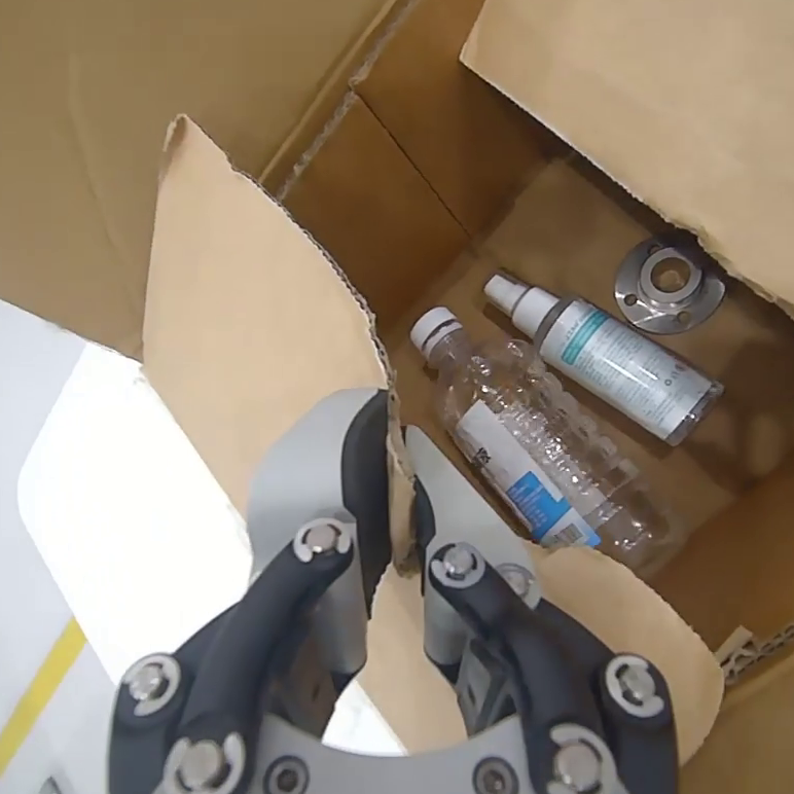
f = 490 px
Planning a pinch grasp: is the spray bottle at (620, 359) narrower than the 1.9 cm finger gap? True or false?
False.
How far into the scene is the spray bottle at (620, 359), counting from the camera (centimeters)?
25.4 cm.
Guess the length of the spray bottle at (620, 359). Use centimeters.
14.0 cm.
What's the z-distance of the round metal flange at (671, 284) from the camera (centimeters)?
26.5 cm.
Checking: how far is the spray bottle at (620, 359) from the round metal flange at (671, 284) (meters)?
0.056 m.
